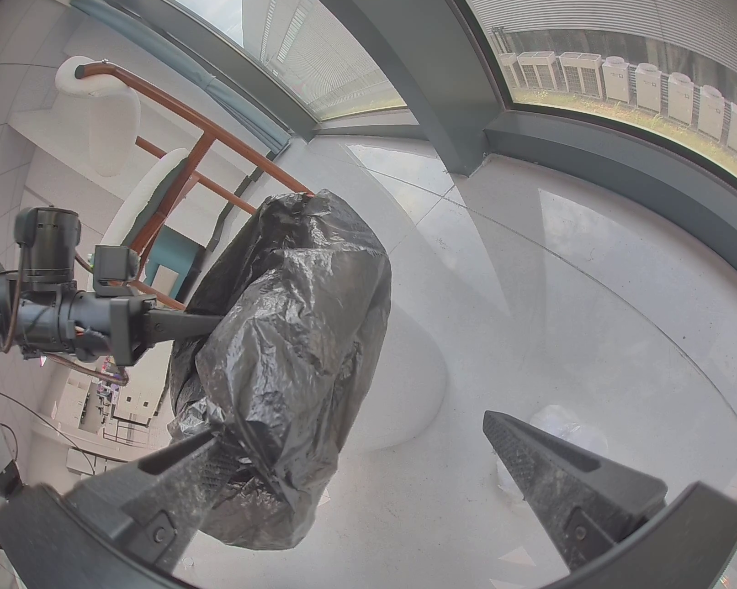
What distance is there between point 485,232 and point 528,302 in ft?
0.44

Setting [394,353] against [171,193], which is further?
[171,193]

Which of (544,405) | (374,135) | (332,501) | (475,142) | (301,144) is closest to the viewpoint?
(544,405)

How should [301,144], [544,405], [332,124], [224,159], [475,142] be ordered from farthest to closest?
[224,159] → [301,144] → [332,124] → [475,142] → [544,405]

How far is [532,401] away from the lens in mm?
208

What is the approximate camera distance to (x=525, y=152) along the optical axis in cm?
31.6

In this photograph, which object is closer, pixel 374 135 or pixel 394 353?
pixel 394 353

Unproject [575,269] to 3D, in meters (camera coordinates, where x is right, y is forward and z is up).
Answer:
(0.252, 0.230, 0.033)

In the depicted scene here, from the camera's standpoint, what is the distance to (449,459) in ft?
0.77

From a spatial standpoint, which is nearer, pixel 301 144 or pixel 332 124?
pixel 332 124

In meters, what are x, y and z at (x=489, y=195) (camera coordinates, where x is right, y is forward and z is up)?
(0.203, 0.357, 0.168)

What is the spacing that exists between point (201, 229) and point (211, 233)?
106 mm

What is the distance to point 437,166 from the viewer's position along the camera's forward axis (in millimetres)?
476

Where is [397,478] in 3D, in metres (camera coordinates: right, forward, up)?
(0.038, 0.257, -0.240)

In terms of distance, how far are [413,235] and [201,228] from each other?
8.155ft

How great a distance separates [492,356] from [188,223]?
107.42 inches

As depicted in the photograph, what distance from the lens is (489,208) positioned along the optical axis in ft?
1.14

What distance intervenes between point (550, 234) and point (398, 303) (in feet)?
0.82

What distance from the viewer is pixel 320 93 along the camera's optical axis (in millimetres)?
952

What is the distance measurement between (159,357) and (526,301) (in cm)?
233.6

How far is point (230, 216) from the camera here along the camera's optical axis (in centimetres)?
233.2

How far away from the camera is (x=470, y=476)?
209 millimetres

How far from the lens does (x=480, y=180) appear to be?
381mm
